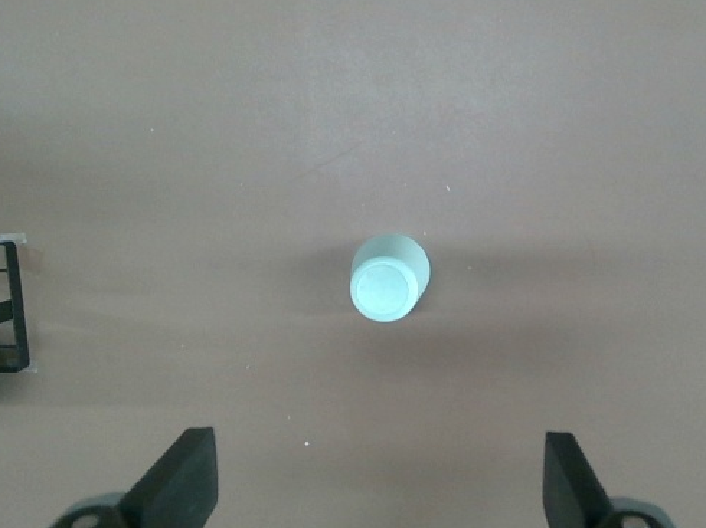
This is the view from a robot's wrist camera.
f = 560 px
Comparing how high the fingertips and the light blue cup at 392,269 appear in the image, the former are lower.
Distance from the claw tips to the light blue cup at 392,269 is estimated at 298 mm.
